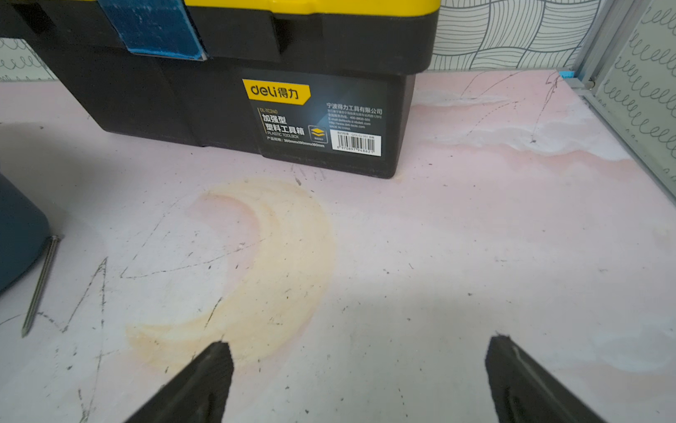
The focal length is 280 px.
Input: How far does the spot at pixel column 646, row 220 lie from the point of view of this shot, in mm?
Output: 199 millimeters
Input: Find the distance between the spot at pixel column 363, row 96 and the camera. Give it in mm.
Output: 185 millimeters
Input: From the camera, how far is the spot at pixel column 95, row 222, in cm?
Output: 24.7 centimeters
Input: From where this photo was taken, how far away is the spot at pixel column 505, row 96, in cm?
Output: 31.1 centimeters
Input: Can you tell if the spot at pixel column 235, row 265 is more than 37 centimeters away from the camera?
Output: No
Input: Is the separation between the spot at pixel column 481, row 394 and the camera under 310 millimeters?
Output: Yes
